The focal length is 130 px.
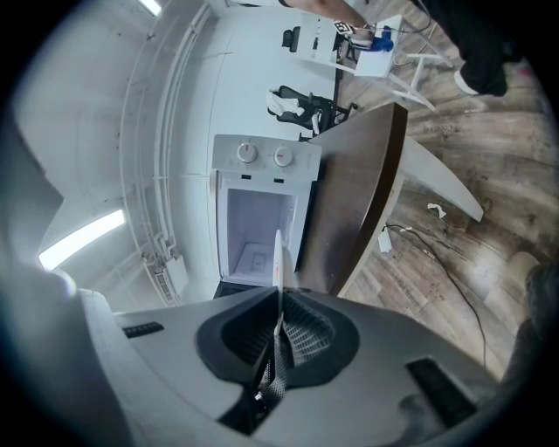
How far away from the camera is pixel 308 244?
344 mm

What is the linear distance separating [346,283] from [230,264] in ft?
1.080

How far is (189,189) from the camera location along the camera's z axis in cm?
217.6

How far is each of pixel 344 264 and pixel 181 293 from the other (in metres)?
4.196

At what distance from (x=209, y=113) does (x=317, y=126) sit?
185.7 cm

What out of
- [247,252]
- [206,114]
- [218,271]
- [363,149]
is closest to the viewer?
[363,149]

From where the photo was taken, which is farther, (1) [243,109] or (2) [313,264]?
(1) [243,109]

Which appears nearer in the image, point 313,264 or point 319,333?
point 319,333

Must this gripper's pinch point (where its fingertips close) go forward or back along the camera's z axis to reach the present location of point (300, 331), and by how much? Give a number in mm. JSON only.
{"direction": "back", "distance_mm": 29}

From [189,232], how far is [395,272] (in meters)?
3.239

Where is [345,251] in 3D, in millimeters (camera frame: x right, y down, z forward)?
(92, 44, 173)

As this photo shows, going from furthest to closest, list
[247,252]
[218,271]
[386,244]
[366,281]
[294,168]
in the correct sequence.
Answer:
[366,281], [386,244], [247,252], [218,271], [294,168]

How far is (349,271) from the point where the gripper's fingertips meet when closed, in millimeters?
135

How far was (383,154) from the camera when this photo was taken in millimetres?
111

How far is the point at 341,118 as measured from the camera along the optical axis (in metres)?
1.300

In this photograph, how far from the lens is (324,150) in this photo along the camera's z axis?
293mm

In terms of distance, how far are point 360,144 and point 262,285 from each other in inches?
16.67

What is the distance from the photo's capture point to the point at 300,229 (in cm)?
34.6

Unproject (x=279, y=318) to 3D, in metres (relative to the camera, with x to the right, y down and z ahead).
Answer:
(0.000, 0.084, 0.098)

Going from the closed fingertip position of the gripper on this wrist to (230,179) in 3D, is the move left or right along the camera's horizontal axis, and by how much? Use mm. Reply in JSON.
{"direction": "left", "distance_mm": 114}

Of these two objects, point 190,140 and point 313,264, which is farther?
point 190,140

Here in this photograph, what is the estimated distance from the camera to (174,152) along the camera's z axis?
1.888 m

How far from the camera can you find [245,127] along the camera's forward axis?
186.3cm

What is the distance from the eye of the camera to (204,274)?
2.906 metres

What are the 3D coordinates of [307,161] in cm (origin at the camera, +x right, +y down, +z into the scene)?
(5.9, -12.5, 26.4)

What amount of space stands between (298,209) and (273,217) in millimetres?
287

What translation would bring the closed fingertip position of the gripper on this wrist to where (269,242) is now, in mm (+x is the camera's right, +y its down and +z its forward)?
(-46, 57, 537)
